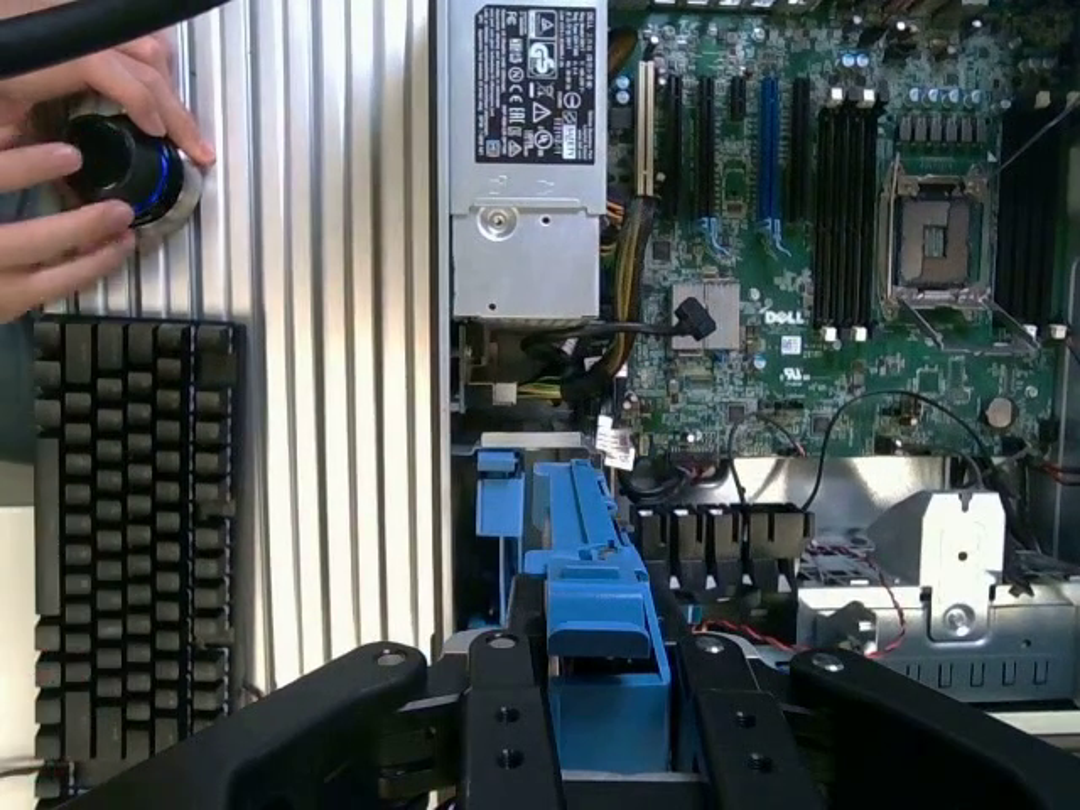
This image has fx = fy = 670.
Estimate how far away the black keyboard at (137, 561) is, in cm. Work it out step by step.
Physical size ≈ 12.2 cm
Endpoints: (37, 561), (230, 561)
Apparent size = 230 - 37 = 193 px
Distance = focal length × physical size / apparent size = 670 × 12.2 / 193 = 42.4 cm
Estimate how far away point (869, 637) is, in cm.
31.2
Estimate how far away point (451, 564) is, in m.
0.29
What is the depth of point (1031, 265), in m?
0.44
